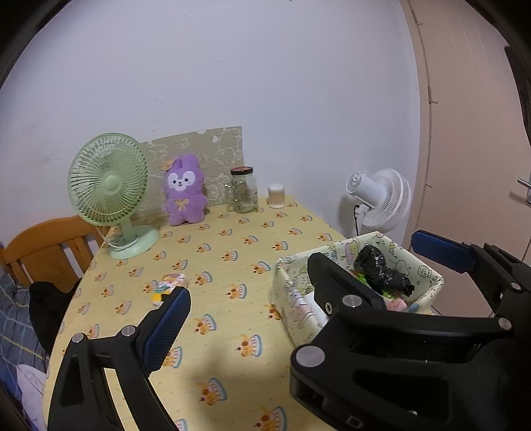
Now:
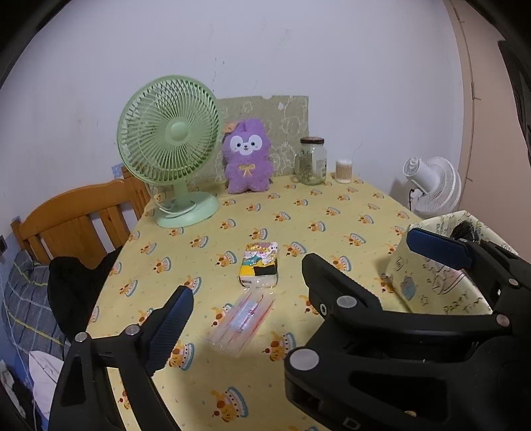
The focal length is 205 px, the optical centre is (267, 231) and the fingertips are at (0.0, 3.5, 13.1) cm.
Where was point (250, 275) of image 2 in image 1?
[158, 301]
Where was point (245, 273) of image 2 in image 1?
[155, 298]
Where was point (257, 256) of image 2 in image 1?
[166, 285]
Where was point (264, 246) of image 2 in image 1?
[174, 277]
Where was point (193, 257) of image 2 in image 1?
[129, 285]
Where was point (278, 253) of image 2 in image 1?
[187, 282]
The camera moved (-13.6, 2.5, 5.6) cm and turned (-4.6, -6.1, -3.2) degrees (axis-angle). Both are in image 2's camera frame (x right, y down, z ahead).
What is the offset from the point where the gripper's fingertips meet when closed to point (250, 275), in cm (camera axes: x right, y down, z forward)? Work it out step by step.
In image 1: (158, 301)
Lens distortion: too large to triangulate
Estimated depth ≈ 26.7 cm
Right of the camera = (x - centre x) × depth / focal length = (250 - 267) × 26.7 / 205 = -2.2 cm
Down from the camera = (y - centre y) × depth / focal length = (275 - 231) × 26.7 / 205 = 5.7 cm
From the fingertips = (right, down, depth) - fingertips = (-2.2, 5.7, 26.7) - (0.0, 3.5, 13.1) = (-2.2, 2.2, 13.6) cm
If I closed now, would that point be between the fingertips? no
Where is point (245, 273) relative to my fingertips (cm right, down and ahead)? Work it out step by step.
In image 1: (155, 298)
Lens distortion: too large to triangulate
Estimated depth ≈ 27.1 cm
Right of the camera = (x - centre x) × depth / focal length = (245 - 267) × 27.1 / 205 = -2.9 cm
Down from the camera = (y - centre y) × depth / focal length = (273 - 231) × 27.1 / 205 = 5.6 cm
From the fingertips = (right, down, depth) - fingertips = (-2.9, 5.6, 27.1) - (0.0, 3.5, 13.1) = (-2.9, 2.1, 14.0) cm
If I closed now, would that point be between the fingertips? no
